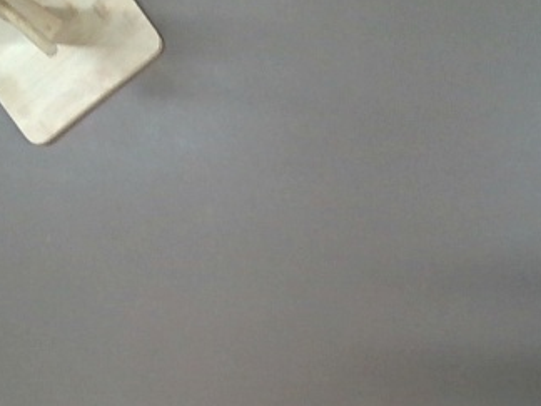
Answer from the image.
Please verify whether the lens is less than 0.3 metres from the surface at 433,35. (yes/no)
No.
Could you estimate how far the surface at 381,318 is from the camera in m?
0.614
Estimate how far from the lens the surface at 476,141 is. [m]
0.605
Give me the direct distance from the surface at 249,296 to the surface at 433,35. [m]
0.293
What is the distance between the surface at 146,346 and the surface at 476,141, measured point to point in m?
0.371
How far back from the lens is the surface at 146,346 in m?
0.632
